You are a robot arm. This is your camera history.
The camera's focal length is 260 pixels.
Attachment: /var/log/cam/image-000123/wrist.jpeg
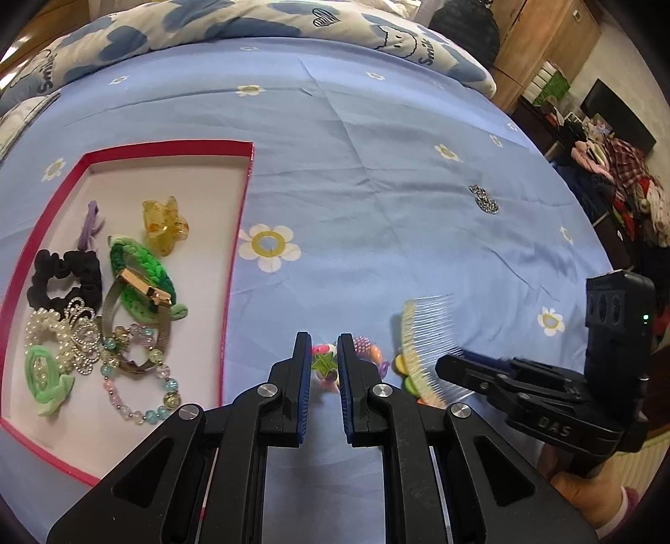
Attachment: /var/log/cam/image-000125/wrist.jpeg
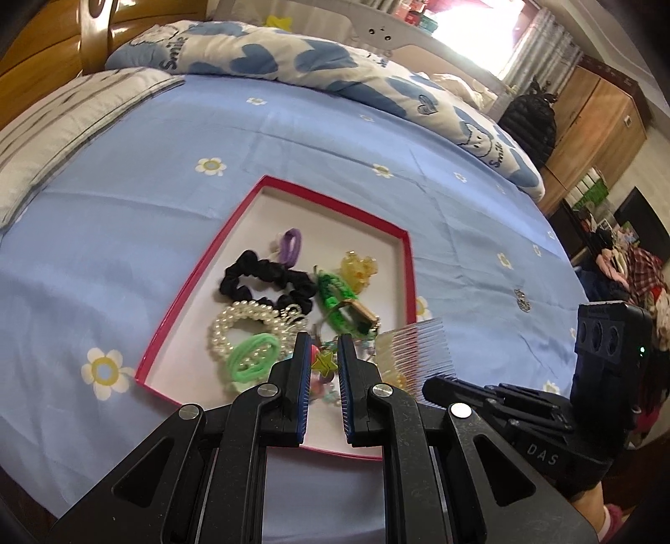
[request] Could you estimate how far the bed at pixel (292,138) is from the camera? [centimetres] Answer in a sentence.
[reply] Along the camera's viewing axis, the bed at pixel (292,138) is 44.0 cm out.
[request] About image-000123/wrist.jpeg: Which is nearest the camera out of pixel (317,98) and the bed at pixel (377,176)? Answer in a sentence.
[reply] In the comparison between pixel (317,98) and the bed at pixel (377,176), the closer to the camera is the bed at pixel (377,176).
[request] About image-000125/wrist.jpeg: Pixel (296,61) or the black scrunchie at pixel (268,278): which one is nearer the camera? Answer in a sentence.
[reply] Between pixel (296,61) and the black scrunchie at pixel (268,278), the one closer to the camera is the black scrunchie at pixel (268,278).
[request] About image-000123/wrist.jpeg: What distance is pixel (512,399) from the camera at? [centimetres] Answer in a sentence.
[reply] The depth of pixel (512,399) is 10.1 cm.
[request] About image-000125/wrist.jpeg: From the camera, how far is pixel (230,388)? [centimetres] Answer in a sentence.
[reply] The distance from the camera to pixel (230,388) comes out to 17.8 cm.
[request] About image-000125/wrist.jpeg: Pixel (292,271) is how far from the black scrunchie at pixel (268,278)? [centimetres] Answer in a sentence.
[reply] The black scrunchie at pixel (268,278) and pixel (292,271) are 2.5 cm apart.
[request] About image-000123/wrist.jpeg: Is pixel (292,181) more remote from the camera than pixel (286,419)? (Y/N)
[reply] Y
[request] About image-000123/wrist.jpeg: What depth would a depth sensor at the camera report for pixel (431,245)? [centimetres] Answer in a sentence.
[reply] The distance from the camera to pixel (431,245) comes out to 23.4 cm.
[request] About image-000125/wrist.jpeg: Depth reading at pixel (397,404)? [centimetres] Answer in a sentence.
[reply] Measured from the camera, pixel (397,404) is 7.0 cm away.
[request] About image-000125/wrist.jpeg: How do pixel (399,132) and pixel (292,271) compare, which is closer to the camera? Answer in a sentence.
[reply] In the depth comparison of pixel (399,132) and pixel (292,271), the closer one is pixel (292,271).
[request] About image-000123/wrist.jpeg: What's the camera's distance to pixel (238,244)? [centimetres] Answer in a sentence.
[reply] The range from the camera to pixel (238,244) is 18.9 cm.
